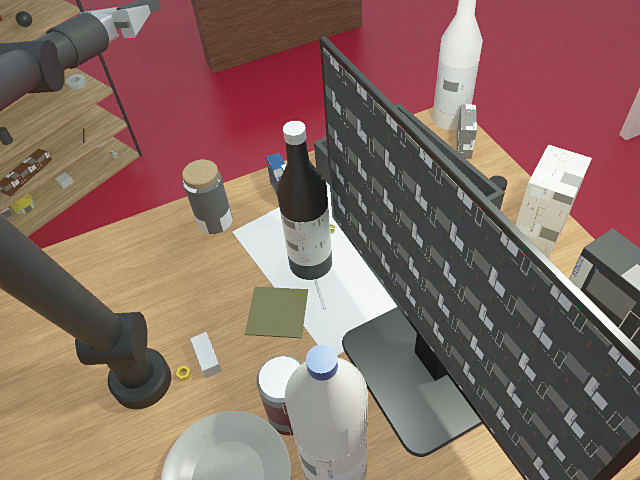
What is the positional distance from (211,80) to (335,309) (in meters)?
1.877

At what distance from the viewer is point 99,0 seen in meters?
3.074

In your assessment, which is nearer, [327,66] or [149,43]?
[327,66]

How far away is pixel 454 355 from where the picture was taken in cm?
71.3

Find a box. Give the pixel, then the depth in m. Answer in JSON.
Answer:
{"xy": [551, 197], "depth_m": 0.869}

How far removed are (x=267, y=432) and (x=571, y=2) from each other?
273.6 centimetres

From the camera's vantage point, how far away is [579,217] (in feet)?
6.358

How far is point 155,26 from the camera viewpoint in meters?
2.873

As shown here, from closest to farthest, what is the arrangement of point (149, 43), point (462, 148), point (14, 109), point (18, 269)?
point (18, 269) → point (462, 148) → point (14, 109) → point (149, 43)

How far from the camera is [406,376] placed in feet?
2.802

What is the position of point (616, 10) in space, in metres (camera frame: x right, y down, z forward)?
(1.387, -1.074, 2.706)

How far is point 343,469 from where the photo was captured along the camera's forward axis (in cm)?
67.4

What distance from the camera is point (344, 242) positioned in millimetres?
1033

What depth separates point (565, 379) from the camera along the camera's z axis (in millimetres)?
506

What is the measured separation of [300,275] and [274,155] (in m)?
0.248

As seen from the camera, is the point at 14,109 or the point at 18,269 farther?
the point at 14,109

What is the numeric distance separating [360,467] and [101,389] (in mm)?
425

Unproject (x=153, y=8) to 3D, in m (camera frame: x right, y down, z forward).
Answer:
(-0.281, -0.391, 0.976)
